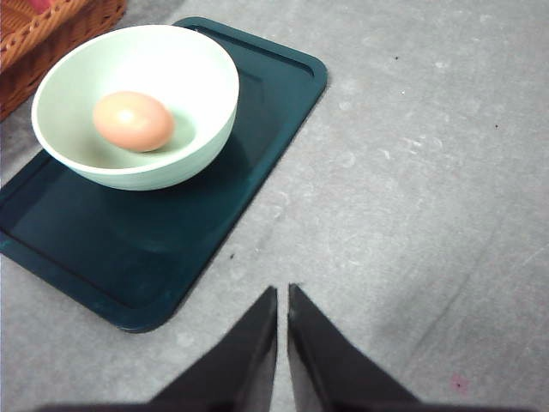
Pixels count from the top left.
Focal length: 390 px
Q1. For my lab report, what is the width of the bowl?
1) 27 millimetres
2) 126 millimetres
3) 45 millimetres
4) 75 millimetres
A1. 2) 126 millimetres

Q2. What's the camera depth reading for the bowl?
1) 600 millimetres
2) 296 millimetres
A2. 2) 296 millimetres

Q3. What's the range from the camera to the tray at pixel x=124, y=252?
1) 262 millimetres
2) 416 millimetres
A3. 1) 262 millimetres

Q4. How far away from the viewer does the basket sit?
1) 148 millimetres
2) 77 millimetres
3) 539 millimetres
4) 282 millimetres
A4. 4) 282 millimetres

